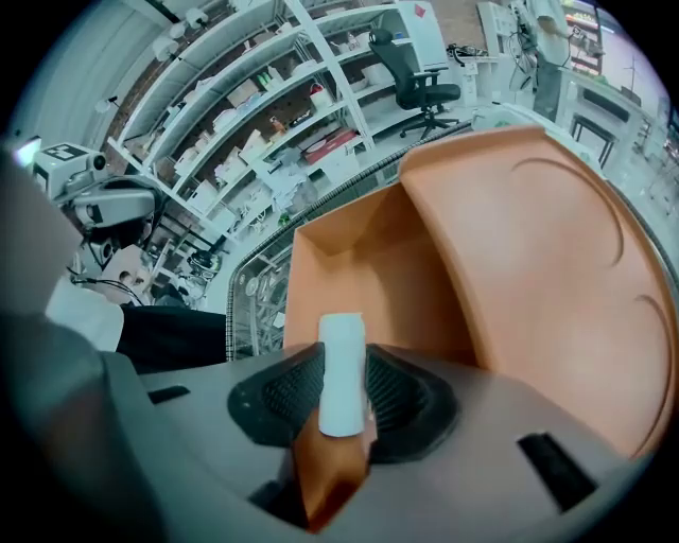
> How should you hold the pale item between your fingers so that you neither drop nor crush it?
Grip it firmly but gently
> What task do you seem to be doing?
You seem to be moving a small pale object into or out of an open orange container.
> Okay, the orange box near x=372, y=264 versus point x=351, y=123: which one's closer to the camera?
the orange box near x=372, y=264
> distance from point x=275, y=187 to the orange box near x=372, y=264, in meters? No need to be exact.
1.8 meters
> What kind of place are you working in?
A lab or workshop with shelves
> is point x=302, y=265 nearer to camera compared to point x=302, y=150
yes
